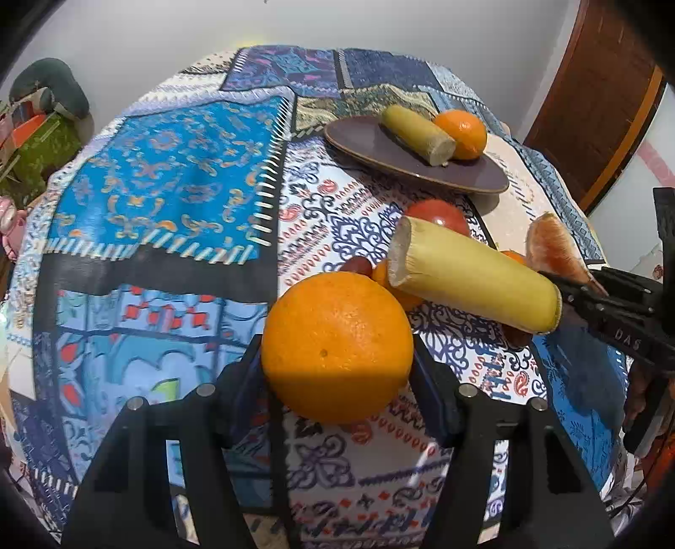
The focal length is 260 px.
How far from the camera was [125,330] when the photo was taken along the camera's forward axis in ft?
0.340

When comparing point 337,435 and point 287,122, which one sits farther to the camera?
point 287,122

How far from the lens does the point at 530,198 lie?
24.4cm

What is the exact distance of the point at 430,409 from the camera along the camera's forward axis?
76 millimetres

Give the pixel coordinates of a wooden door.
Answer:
(599, 97)

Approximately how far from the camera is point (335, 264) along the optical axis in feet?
0.528

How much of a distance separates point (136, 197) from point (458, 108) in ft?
1.689

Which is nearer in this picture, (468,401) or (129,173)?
(468,401)

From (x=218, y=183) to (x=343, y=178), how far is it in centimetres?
10.3

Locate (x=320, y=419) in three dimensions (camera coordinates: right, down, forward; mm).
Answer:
(-7, 57, 89)

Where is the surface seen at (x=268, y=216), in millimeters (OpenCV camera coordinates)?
(-48, -38, 170)

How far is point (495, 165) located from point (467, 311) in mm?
215

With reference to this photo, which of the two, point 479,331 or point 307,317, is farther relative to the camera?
point 479,331

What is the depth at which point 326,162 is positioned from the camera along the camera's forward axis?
205 mm

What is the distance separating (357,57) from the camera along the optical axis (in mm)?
425

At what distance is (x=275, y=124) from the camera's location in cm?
24.6

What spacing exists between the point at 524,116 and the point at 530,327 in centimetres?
235.8

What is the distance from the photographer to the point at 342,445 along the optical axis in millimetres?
101
